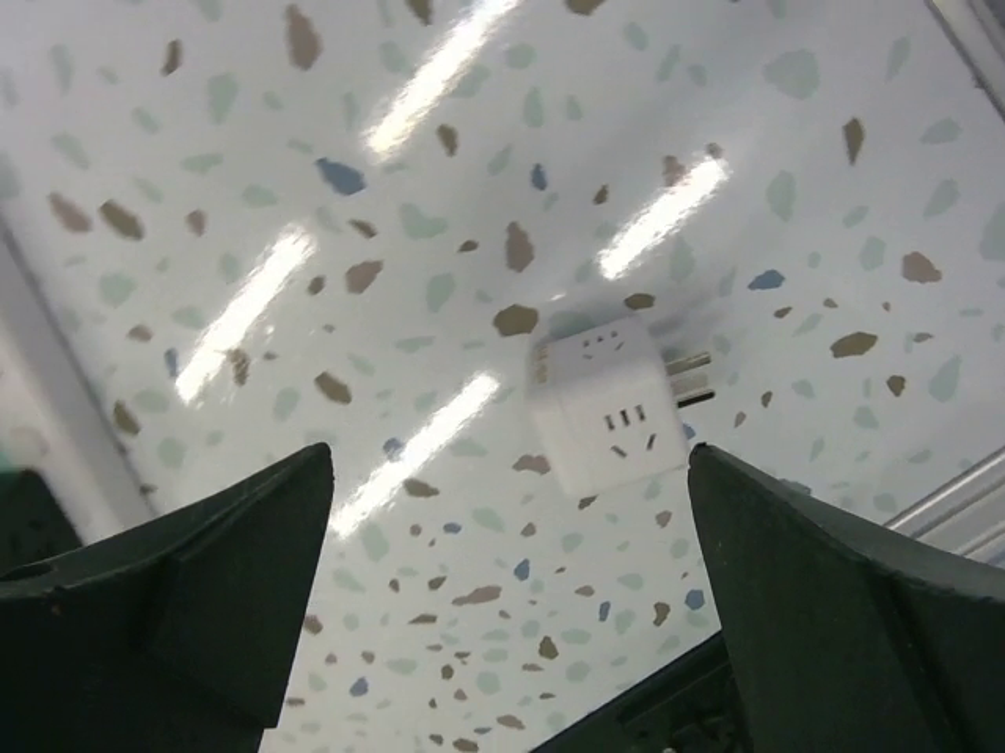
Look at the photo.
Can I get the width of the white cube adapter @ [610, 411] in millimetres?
56
